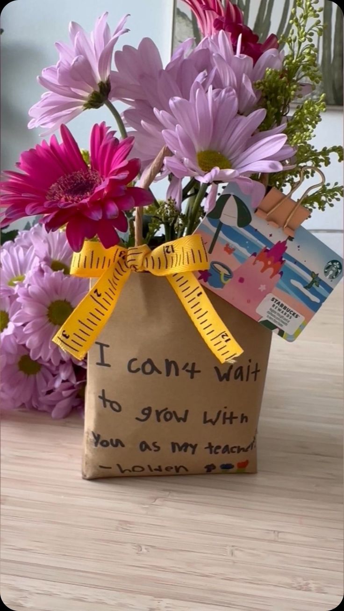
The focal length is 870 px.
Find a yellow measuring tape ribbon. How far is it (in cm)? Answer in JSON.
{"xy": [116, 277], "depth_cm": 53.3}
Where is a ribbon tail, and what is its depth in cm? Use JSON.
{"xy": [93, 311], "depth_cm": 53.1}
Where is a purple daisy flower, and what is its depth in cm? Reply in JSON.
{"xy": [218, 141], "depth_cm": 50.0}
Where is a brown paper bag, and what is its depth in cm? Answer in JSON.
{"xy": [171, 390], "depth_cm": 55.7}
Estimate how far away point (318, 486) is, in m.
0.581
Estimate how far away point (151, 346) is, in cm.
54.6
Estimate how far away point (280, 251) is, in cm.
54.5
